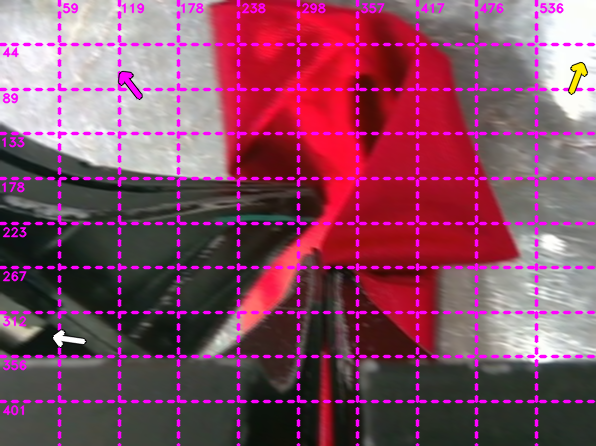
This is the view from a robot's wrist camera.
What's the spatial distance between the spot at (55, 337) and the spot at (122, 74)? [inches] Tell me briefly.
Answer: As the crow flies, the spot at (55, 337) to the spot at (122, 74) is 7.2 inches.
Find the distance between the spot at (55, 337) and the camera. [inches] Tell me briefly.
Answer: From where the picture was taken, the spot at (55, 337) is about 6.0 inches away.
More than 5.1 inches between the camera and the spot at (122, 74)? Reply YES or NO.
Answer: YES
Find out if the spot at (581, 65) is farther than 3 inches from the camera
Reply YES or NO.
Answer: YES
